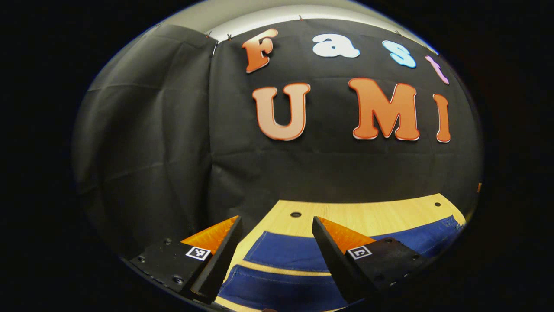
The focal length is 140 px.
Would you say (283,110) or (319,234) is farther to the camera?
(283,110)

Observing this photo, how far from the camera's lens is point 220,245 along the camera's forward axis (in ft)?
0.241

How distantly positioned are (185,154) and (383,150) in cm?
99.0

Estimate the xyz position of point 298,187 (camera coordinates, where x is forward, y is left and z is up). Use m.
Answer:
(0.734, -0.121, -0.176)

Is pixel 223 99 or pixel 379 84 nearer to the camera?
pixel 379 84

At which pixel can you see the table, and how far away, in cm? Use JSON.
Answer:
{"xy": [368, 215], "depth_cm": 48.0}

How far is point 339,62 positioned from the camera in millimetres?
472

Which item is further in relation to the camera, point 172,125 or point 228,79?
point 228,79

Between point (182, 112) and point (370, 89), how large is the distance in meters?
0.929

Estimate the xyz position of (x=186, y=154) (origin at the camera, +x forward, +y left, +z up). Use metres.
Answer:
(0.598, 0.454, 0.023)

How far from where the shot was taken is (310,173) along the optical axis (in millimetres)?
689

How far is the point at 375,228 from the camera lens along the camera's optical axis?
37.2cm

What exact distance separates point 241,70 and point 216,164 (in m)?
0.661

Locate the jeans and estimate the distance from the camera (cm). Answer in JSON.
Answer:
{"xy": [303, 253], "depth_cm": 32.1}

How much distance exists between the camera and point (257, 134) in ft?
2.426

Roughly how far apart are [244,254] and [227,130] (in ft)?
2.266

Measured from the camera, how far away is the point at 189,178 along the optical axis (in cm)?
60.8

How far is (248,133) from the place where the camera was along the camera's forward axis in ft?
2.461

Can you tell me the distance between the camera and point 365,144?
1.839ft
